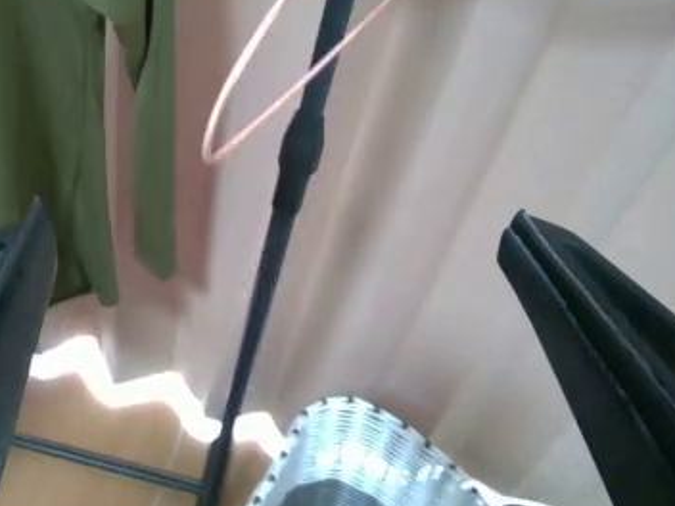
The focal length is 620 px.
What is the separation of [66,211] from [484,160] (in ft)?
1.715

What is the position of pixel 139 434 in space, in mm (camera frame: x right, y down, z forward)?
(-336, 308, 1018)

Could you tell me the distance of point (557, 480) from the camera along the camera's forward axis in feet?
4.441

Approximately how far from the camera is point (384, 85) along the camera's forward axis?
2.503ft

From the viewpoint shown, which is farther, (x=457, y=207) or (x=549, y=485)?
(x=549, y=485)

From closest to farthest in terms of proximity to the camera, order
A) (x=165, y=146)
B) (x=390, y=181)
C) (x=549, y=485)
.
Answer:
(x=165, y=146), (x=390, y=181), (x=549, y=485)

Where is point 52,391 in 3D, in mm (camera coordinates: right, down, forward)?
(-492, 242, 1017)

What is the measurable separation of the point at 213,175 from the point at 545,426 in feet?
2.690

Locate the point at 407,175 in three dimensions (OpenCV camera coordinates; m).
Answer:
(0.090, -0.104, 0.861)

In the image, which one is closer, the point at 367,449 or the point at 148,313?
the point at 367,449

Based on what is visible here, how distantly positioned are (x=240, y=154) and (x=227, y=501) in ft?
1.831

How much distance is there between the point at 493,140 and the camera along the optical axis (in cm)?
82.1

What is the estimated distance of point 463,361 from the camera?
1160 millimetres

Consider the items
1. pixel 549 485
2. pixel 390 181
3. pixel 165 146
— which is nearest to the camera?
pixel 165 146

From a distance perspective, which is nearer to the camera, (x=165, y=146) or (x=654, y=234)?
(x=165, y=146)

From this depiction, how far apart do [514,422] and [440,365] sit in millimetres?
229

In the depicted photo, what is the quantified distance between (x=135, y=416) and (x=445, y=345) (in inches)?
21.76

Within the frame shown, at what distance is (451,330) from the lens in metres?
1.097

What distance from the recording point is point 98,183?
2.039 feet

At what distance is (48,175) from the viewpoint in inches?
23.55

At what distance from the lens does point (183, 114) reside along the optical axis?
2.560ft

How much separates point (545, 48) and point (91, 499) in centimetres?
88.7

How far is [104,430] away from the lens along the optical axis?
1003 mm
